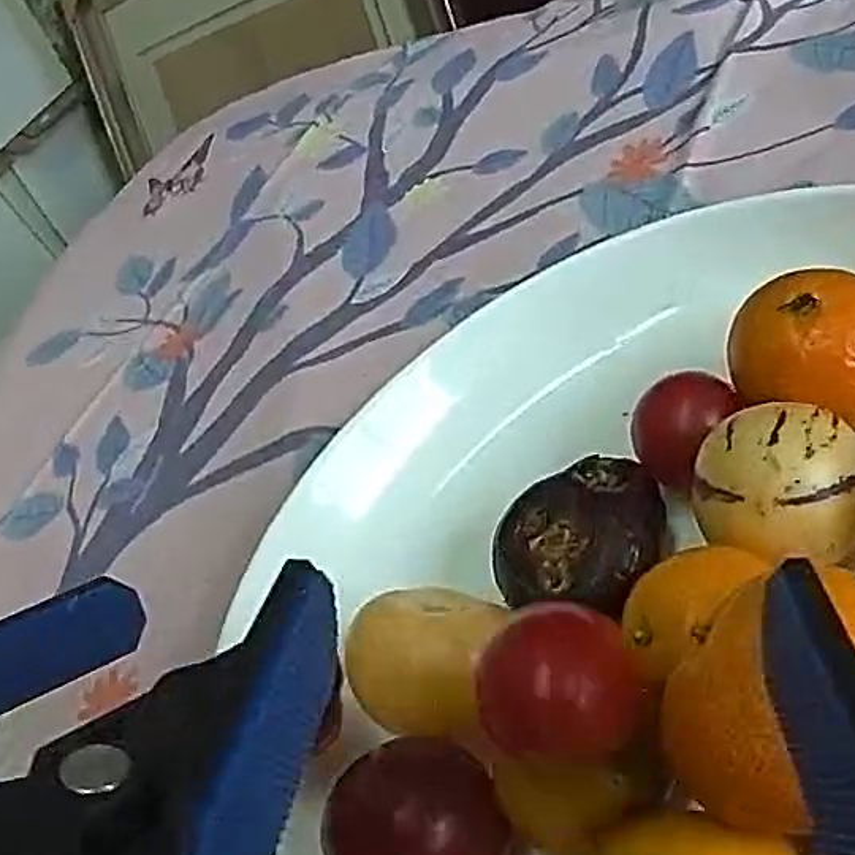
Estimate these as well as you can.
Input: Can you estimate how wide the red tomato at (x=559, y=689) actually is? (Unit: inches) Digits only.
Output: 1.2
